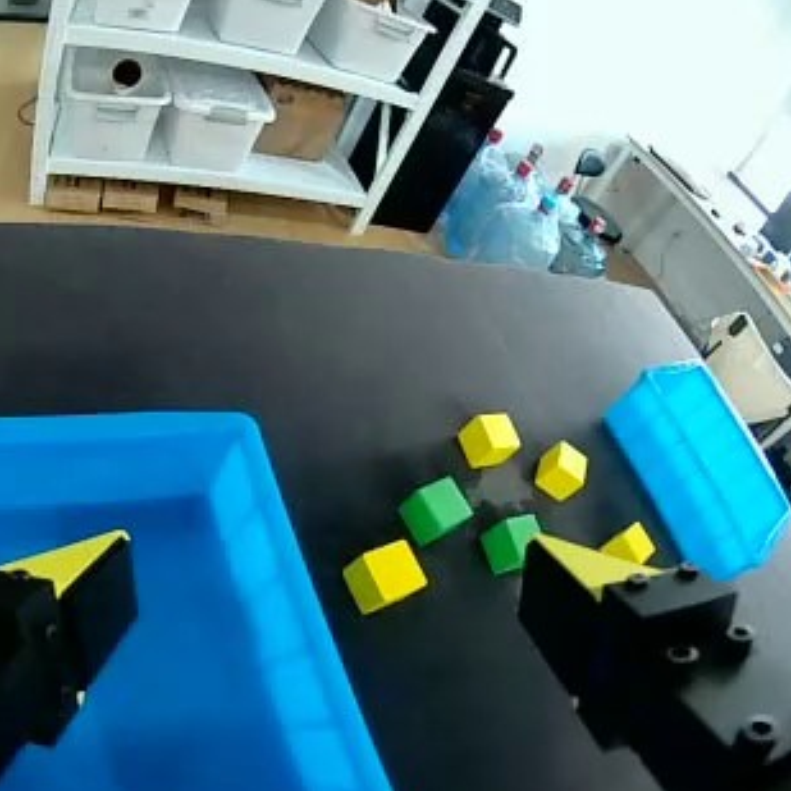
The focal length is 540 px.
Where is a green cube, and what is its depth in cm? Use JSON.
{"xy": [436, 508], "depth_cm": 31.4}
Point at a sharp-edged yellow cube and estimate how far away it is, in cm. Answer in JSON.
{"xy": [487, 439], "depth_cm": 37.5}
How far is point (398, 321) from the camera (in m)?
0.467
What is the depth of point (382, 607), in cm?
28.5
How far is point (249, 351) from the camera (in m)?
0.376
